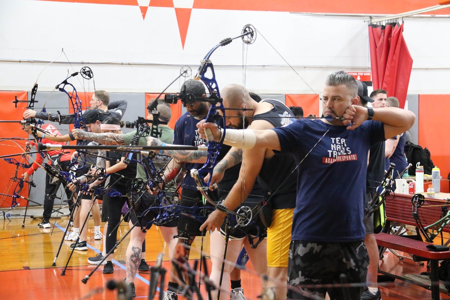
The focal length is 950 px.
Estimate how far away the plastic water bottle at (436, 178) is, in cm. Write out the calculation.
Edges: (435, 166), (436, 192)
Real size parallel to the image plane ≈ 25.8 cm
Size in the image = √((436 - 435)² + (192 - 166)²) = 26 px
Distance = focal length · real size / size in the image = 950 · 25.8 / 26 = 942.7 cm
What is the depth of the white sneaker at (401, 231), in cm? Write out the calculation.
Edges: (391, 231), (406, 230)
Real size parallel to the image plane ≈ 16.5 cm
Size in the image = √((406 - 391)² + (231 - 230)²) = 15 px
Distance = focal length · real size / size in the image = 950 · 16.5 / 15 = 1045.0 cm
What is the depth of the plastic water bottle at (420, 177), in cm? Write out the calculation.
Edges: (419, 162), (419, 193)
Real size parallel to the image plane ≈ 28.7 cm
Size in the image = 193 - 162 = 31 px
Distance = focal length · real size / size in the image = 950 · 28.7 / 31 = 879.5 cm
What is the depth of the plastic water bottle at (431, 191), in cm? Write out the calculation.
Edges: (430, 184), (430, 197)
Real size parallel to the image plane ≈ 11.3 cm
Size in the image = 197 - 184 = 13 px
Distance = focal length · real size / size in the image = 950 · 11.3 / 13 = 825.8 cm
